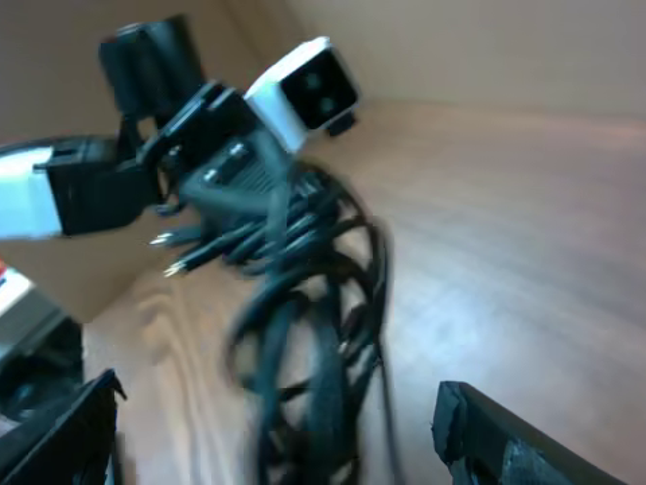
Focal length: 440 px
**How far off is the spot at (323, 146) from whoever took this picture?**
~90.5 cm

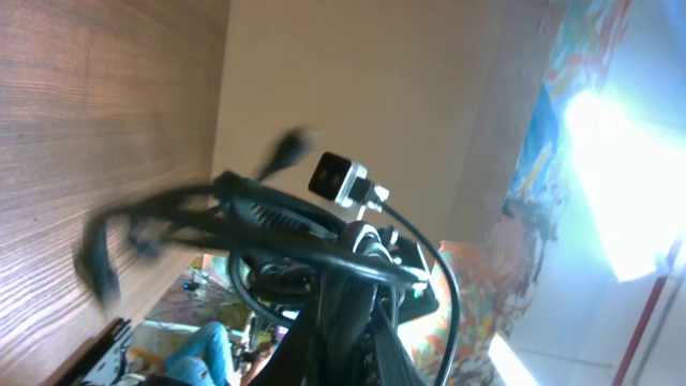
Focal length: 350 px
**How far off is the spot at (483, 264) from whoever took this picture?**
~260.7 cm

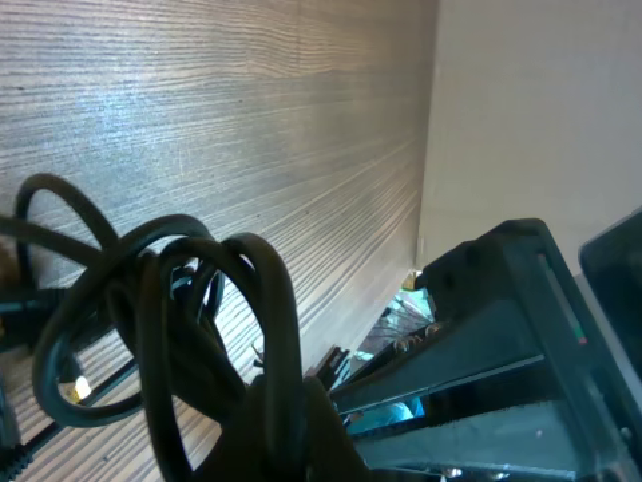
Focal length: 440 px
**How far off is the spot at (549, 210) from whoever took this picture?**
~77.1 cm

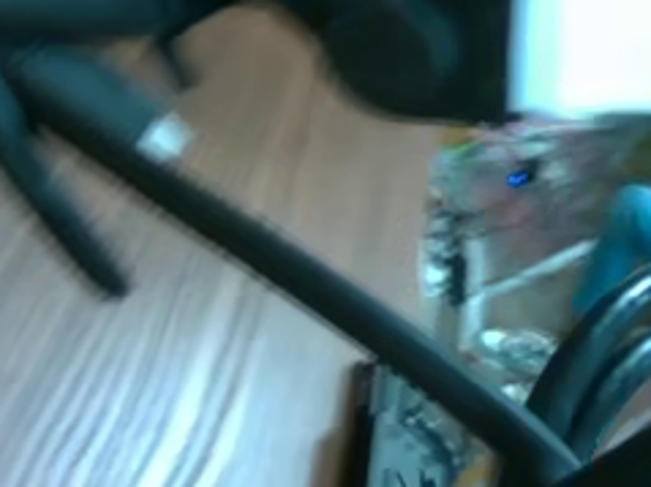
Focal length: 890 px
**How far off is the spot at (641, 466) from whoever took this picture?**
~8.4 cm

